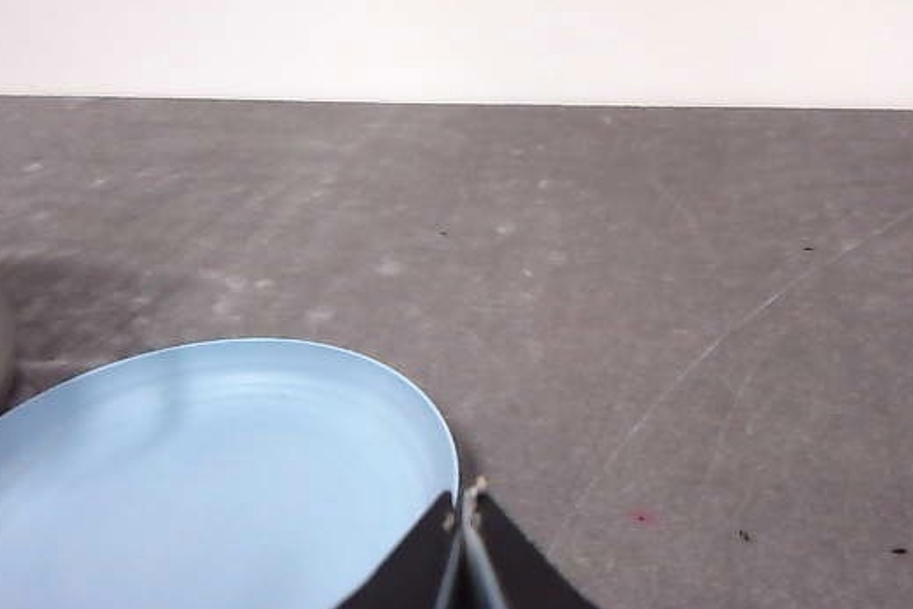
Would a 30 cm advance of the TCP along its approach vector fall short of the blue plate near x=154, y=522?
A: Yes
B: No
B
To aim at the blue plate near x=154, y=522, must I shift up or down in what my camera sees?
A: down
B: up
A
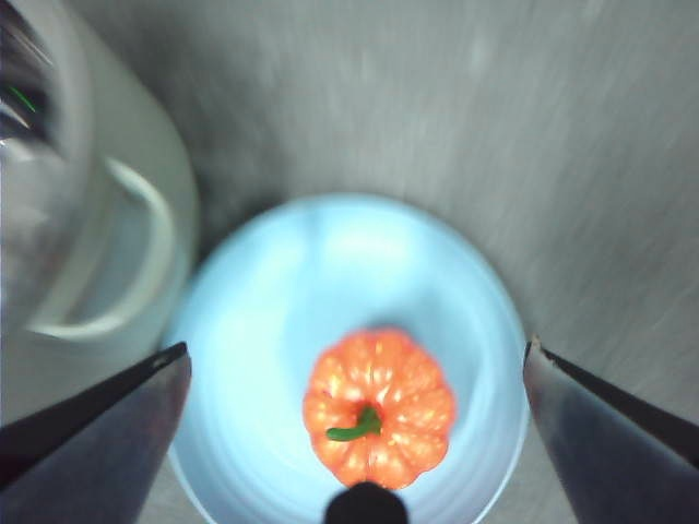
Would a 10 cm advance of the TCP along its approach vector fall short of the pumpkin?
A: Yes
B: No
B
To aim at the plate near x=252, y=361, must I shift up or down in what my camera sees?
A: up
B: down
B
